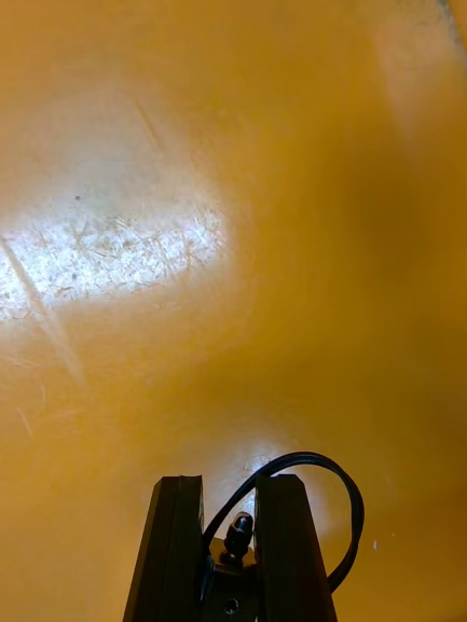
Query: How far is the spot at pixel (162,295) from me, looking through this camera? Use a full sentence.
Result: The image puts the spot at pixel (162,295) at a depth of 13.8cm.
Query: how far away is the spot at pixel (41,493) from the camera in this shot
Tell me briefly.
Result: The depth of the spot at pixel (41,493) is 15.4cm.
Query: Which is closer to the camera if you compare the spot at pixel (238,471) and the spot at pixel (73,195)? Use a full sentence.
Result: Between the spot at pixel (238,471) and the spot at pixel (73,195), the one that comes first in depth is the spot at pixel (73,195).
